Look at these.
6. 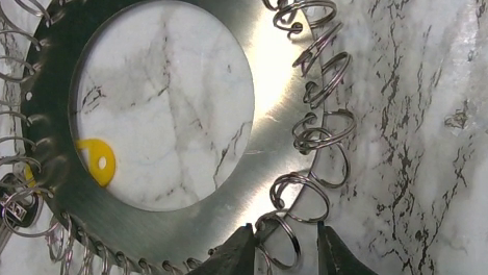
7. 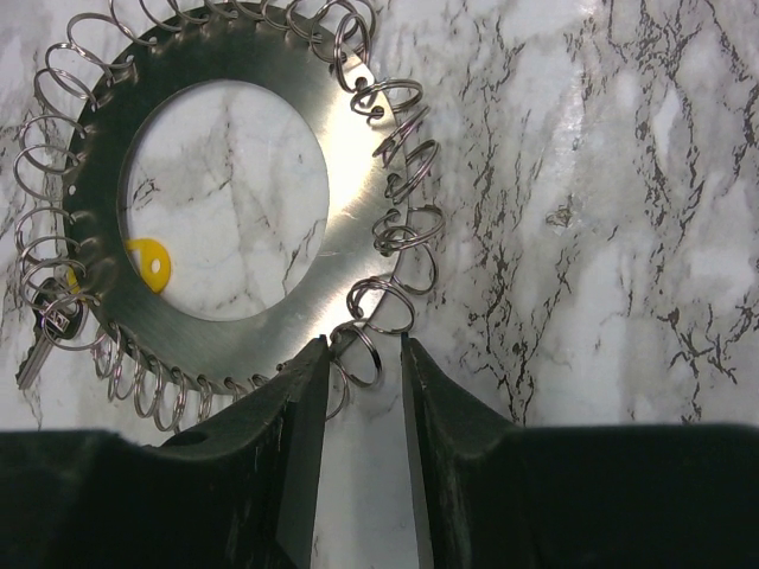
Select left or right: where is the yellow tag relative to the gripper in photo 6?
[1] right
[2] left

[2] left

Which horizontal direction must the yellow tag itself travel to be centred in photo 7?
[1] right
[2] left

[1] right

